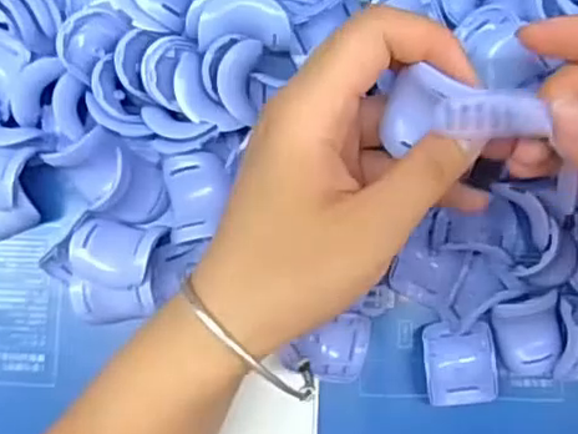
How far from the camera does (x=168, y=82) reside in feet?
1.060

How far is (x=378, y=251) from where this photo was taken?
241mm

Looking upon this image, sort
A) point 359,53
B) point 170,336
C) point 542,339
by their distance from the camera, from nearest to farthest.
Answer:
point 359,53 < point 170,336 < point 542,339

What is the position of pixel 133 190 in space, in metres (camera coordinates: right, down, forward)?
(-0.068, -0.012, 0.346)

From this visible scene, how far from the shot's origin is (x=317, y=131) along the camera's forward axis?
0.236 m

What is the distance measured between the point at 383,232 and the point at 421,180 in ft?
0.071

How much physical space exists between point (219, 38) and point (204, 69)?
15 mm

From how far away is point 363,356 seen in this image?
0.336 m

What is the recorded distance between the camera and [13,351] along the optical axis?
1.166 feet

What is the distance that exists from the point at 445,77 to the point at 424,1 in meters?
0.081

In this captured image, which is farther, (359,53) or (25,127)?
(25,127)

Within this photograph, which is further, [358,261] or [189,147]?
[189,147]

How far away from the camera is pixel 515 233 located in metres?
0.332

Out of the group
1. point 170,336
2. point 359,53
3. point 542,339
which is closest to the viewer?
point 359,53

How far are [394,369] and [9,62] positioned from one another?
0.723 feet

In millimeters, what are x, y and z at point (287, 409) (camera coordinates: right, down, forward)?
(0, 87, 341)

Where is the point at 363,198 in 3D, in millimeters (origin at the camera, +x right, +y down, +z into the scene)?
(24, -6, 242)

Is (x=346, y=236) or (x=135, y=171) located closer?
(x=346, y=236)

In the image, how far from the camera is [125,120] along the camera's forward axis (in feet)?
1.081

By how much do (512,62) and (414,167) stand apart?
0.100 metres

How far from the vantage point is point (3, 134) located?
339 mm

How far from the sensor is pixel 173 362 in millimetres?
261

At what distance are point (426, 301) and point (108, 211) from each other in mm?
147
